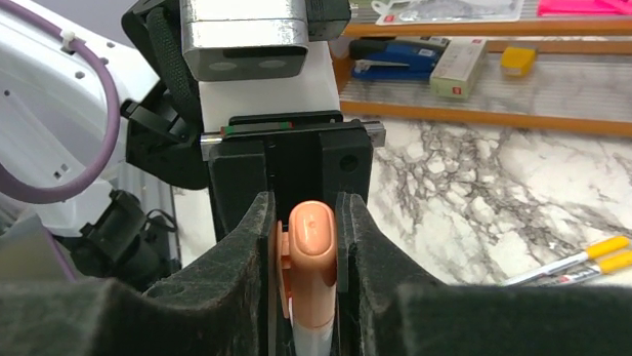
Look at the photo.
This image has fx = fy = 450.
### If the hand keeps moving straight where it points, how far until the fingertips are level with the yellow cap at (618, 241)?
12.2 centimeters

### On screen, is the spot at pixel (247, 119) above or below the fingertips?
above

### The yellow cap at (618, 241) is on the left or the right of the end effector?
right

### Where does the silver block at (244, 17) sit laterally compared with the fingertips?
2.1 centimeters to the left

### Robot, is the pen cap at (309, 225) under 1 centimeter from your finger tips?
no

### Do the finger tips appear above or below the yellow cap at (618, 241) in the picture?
above

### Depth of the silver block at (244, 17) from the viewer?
14.3 centimeters

